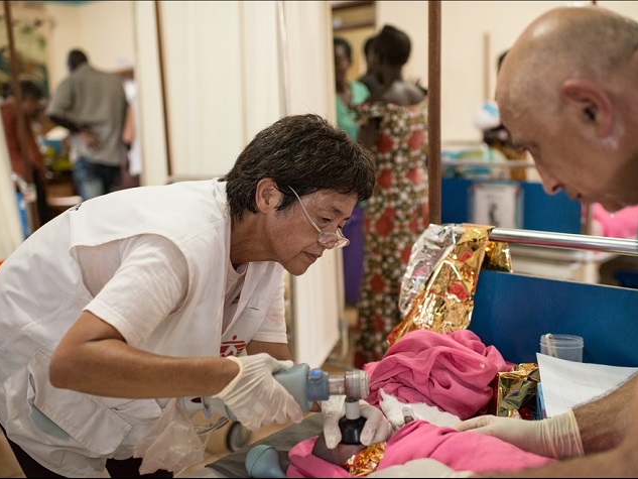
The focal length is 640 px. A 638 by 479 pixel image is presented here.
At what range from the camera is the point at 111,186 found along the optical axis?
5.23 metres

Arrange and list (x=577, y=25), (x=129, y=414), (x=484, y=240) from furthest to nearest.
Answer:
1. (x=484, y=240)
2. (x=129, y=414)
3. (x=577, y=25)

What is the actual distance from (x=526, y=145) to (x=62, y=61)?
788cm

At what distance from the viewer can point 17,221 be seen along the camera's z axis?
11.0 ft

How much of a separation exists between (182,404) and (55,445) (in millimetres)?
320

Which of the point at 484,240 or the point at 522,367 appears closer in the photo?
the point at 522,367

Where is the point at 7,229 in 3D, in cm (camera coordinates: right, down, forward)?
(-161, -5, 331)

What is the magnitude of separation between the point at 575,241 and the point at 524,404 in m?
0.48

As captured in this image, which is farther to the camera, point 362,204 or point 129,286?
point 362,204

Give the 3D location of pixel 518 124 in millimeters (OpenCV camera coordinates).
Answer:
(308, -177, 980)

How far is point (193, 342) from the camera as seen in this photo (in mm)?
1294

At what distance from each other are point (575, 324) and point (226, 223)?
37.5 inches

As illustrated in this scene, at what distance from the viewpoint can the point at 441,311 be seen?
1770mm

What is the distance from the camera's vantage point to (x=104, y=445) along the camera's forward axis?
1395 millimetres

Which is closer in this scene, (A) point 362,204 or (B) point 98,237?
(B) point 98,237

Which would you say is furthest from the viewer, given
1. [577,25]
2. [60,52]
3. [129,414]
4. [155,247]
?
[60,52]

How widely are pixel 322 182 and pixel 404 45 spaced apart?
7.76 ft

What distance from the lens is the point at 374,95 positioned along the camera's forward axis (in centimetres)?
345

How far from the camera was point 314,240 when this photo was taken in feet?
4.51

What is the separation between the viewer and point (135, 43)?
12.0ft

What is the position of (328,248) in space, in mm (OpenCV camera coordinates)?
(20, 20, 1434)

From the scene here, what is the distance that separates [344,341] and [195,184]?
2.23 meters

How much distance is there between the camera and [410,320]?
1.77m
